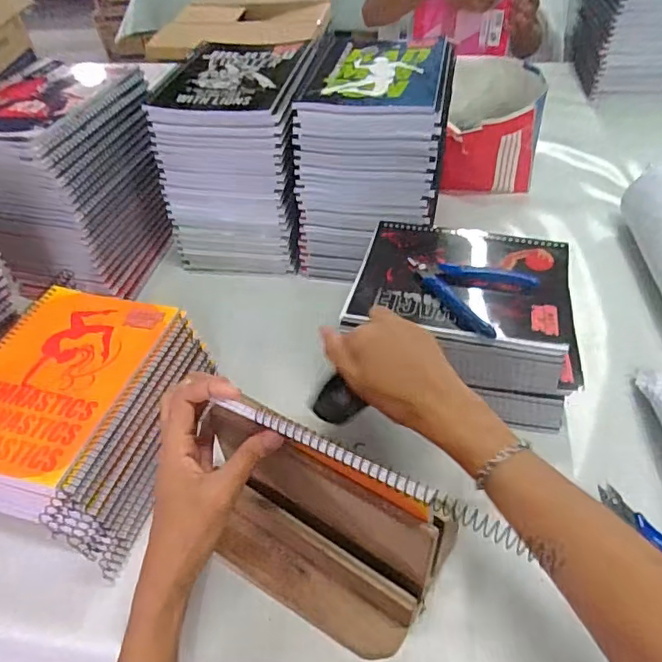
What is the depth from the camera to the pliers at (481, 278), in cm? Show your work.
Opposite edges: (408, 263), (539, 283)
Actual size across the view ≈ 13.0 cm
Apparent size = sqrt((539 - 408)^2 + (283 - 263)^2) = 133 px
Focal length ≈ 530 px
Distance from the camera = focal length * actual size / apparent size = 530 * 13.0 / 133 = 51.8 cm
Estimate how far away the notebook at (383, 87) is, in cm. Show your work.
Opposite edges: (293, 104), (449, 103)
Actual size across the view ≈ 17.8 cm
Apparent size = sqrt((449 - 293)^2 + (104 - 103)^2) = 156 px
Distance from the camera = focal length * actual size / apparent size = 530 * 17.8 / 156 = 60.5 cm
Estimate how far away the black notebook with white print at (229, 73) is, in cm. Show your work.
Opposite edges: (146, 104), (312, 46)
Actual size across the view ≈ 21.2 cm
Apparent size = sqrt((312 - 146)^2 + (104 - 46)^2) = 176 px
Distance from the camera = focal length * actual size / apparent size = 530 * 21.2 / 176 = 63.8 cm
